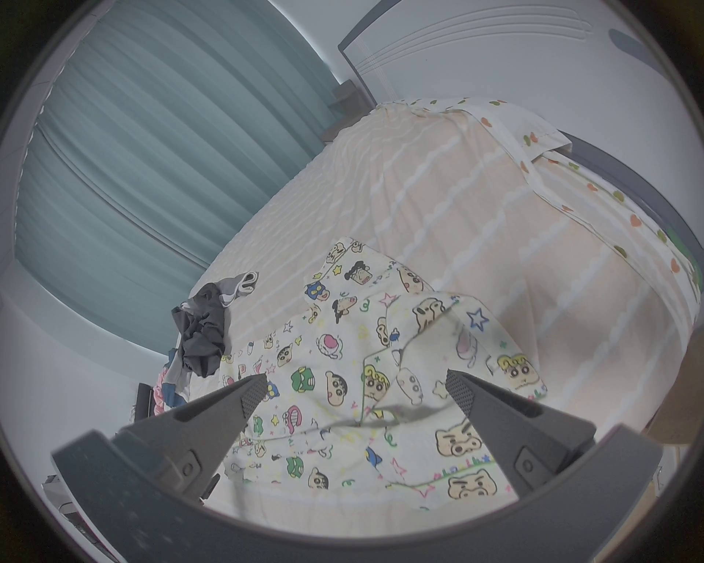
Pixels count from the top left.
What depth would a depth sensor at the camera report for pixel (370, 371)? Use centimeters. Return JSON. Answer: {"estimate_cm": 24.1}
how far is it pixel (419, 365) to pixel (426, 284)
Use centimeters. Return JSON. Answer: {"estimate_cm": 11.2}
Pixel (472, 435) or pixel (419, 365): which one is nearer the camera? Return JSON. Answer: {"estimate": "pixel (472, 435)"}
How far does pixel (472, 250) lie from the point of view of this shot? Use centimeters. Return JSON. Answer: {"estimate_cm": 22.3}
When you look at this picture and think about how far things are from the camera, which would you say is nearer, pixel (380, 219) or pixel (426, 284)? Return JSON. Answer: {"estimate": "pixel (426, 284)"}
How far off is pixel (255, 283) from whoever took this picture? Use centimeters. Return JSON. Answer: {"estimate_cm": 61.0}
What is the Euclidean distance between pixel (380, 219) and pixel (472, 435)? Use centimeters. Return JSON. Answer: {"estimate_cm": 35.5}
